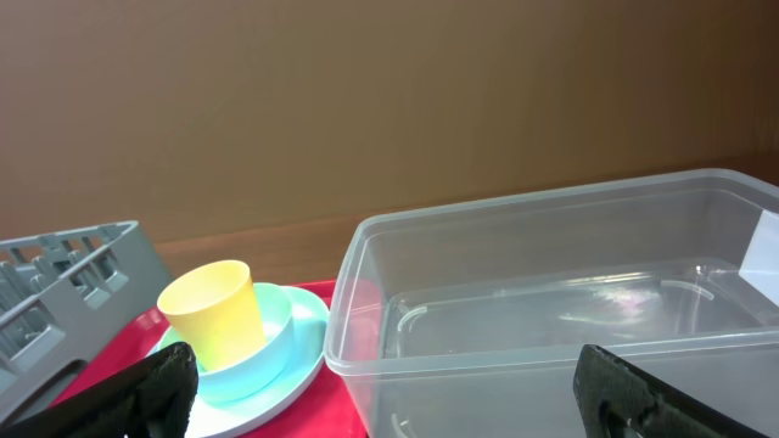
[INFO] claw alignment to the light blue plate at x=225, y=420: left: 12.8cm and down: 20.5cm
[INFO] range to the light blue plate at x=225, y=420: 31.1cm
